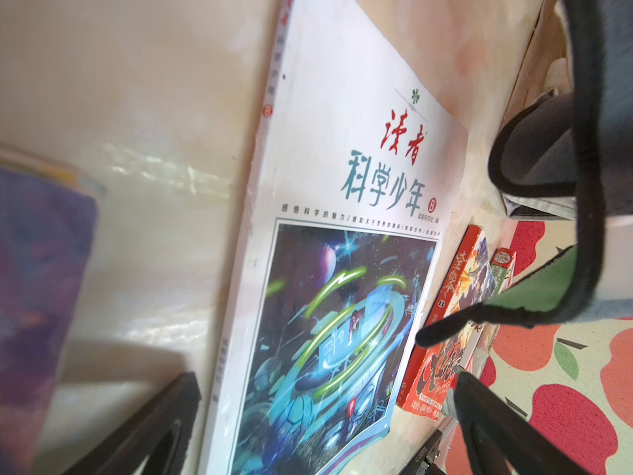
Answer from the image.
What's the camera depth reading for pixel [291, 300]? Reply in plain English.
Somewhere near 0.126 m.

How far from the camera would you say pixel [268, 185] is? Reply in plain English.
Roughly 0.102 m from the viewpoint.

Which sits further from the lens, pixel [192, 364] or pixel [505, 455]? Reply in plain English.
Pixel [192, 364] is more distant.

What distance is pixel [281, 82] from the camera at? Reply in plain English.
About 0.094 m from the camera.

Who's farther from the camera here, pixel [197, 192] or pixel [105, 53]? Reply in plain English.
Pixel [197, 192], I'd say.

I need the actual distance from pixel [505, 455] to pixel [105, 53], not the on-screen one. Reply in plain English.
Roughly 0.137 m.

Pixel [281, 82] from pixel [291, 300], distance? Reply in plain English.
They're about 0.085 m apart.

